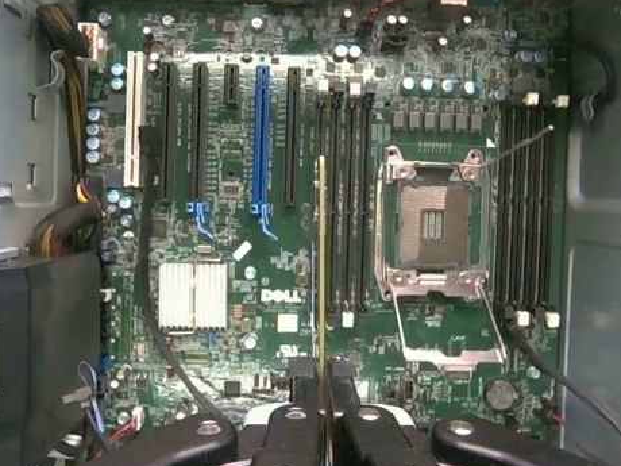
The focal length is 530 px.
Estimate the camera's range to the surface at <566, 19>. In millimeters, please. approximately 361 mm
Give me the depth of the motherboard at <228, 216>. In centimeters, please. approximately 35.3 cm
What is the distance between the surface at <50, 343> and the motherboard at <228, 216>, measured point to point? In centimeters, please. approximately 13.7 cm
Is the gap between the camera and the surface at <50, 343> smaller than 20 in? yes
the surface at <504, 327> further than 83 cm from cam no
